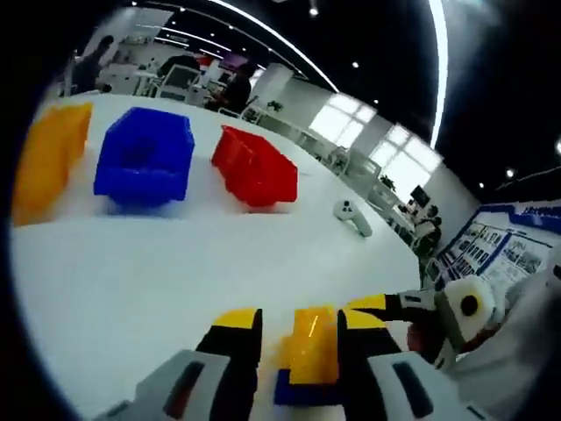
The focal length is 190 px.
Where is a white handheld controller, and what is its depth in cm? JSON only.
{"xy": [353, 217], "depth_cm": 49.1}
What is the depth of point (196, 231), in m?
0.192
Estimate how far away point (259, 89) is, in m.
4.446
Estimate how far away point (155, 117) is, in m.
0.198
